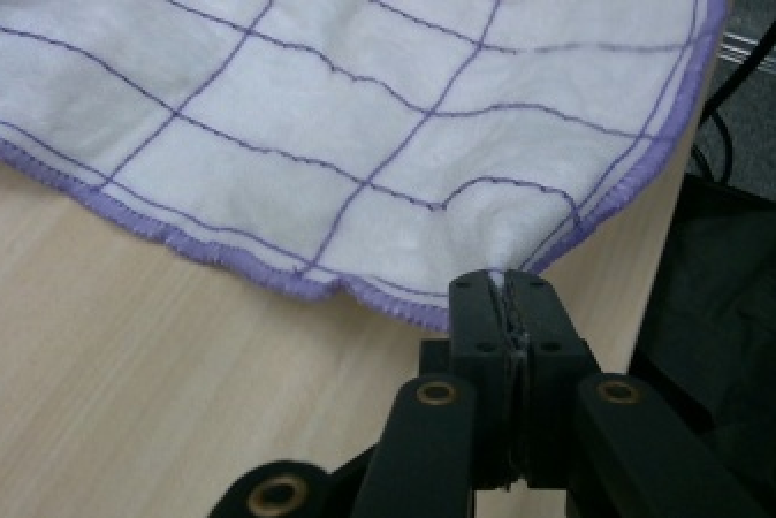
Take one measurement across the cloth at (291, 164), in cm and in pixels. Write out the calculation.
Physical size ~ 21.1 cm
Edge pixels: (12, 164), (664, 164)
Size in the image = 664 - 12 = 652 px
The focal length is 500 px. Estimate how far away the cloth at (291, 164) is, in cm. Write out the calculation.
Depth = focal length * physical size / size in the image = 500 * 21.1 / 652 = 16.2 cm
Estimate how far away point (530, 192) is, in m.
0.14
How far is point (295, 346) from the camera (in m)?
0.15
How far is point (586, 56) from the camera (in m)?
0.18
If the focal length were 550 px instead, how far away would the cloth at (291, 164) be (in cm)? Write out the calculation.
Depth = focal length * physical size / size in the image = 550 * 21.1 / 652 = 17.8 cm
